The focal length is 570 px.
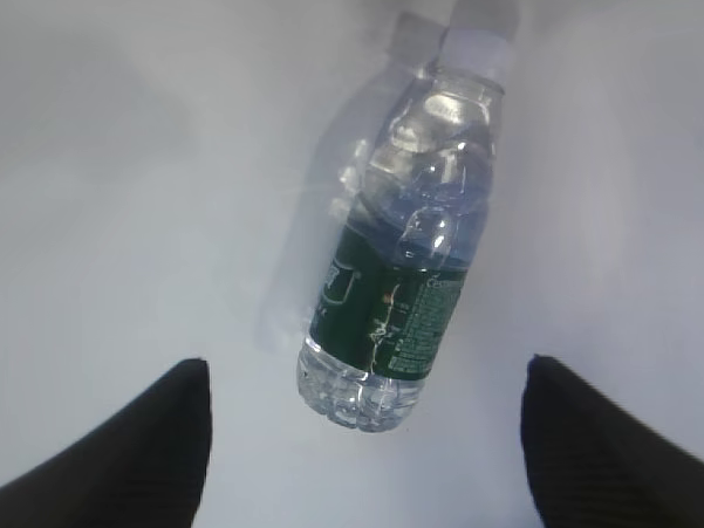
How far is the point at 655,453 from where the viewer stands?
0.08 metres

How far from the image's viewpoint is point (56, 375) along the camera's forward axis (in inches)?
11.80

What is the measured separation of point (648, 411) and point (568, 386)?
10.36 inches

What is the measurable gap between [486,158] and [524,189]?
0.05 metres

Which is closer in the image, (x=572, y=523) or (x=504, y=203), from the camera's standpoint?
(x=572, y=523)

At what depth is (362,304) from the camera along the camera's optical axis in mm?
244

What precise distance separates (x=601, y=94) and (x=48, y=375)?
31.1cm

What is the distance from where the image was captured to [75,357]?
0.978 ft

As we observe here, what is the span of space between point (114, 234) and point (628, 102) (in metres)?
0.26

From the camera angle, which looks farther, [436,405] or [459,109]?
[436,405]

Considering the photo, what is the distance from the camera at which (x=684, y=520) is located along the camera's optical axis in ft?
0.22

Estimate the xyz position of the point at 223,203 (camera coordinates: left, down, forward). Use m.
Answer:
(0.063, -0.030, 0.283)

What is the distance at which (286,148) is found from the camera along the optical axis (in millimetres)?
278

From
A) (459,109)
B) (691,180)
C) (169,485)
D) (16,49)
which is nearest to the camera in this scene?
(169,485)

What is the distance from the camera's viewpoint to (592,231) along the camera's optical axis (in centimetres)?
29.8

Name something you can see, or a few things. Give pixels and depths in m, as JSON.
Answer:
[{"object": "bottle", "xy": [409, 255], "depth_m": 0.237}]

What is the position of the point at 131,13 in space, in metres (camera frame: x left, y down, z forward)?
(0.099, -0.113, 0.260)

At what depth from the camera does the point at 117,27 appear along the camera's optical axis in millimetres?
261
